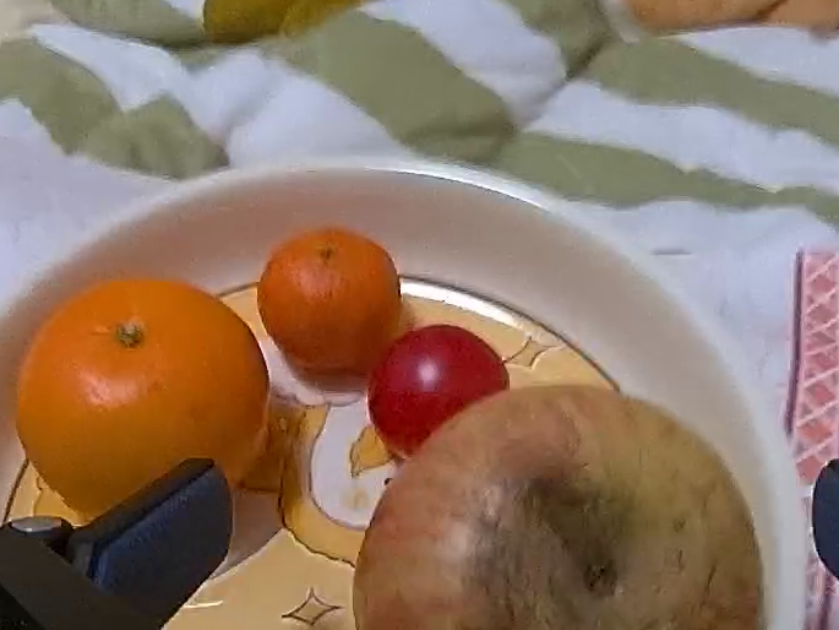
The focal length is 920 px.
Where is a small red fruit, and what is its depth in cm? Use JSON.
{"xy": [436, 375], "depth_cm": 20.4}
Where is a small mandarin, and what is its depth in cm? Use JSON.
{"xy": [332, 296], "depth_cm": 21.6}
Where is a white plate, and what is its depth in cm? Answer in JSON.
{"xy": [381, 197], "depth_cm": 24.2}
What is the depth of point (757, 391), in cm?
19.8
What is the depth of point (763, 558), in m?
0.17
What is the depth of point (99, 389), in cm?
17.5
